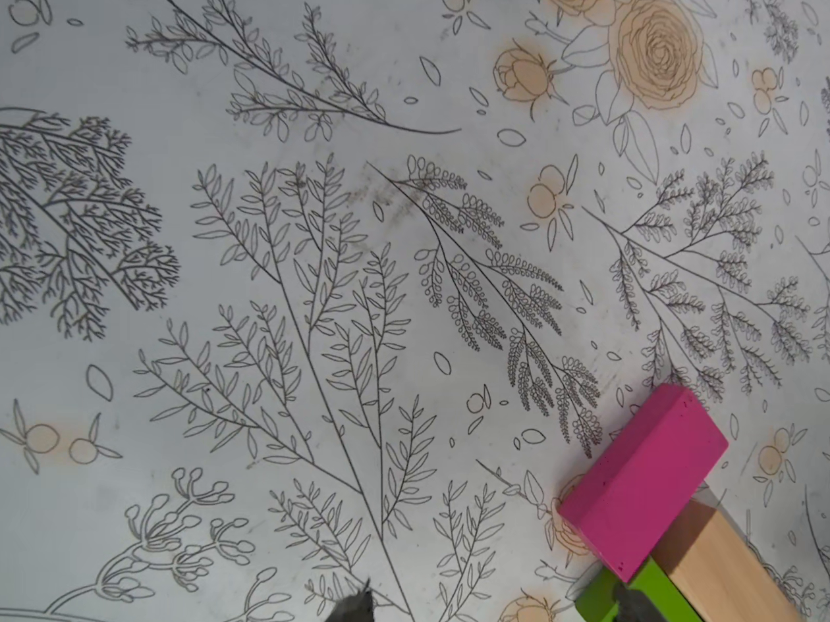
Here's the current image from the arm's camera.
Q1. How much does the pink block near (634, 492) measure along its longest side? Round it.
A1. ~6 cm

